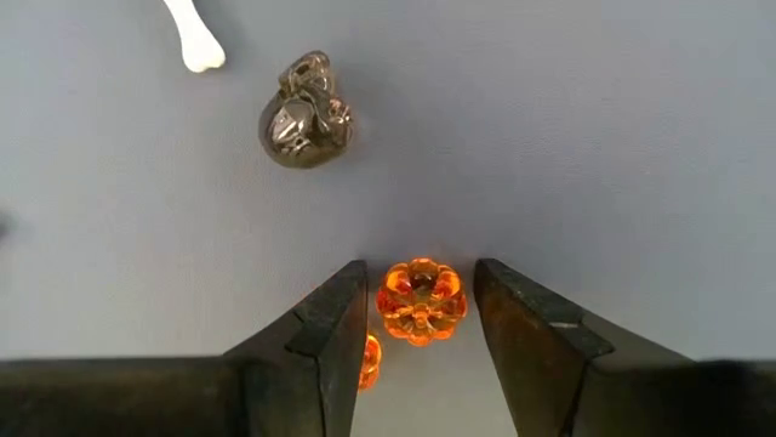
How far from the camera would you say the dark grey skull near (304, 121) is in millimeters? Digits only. 77
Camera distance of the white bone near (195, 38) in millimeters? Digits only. 82
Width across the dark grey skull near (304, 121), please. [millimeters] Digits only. 19
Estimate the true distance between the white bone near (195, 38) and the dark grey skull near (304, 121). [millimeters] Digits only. 31
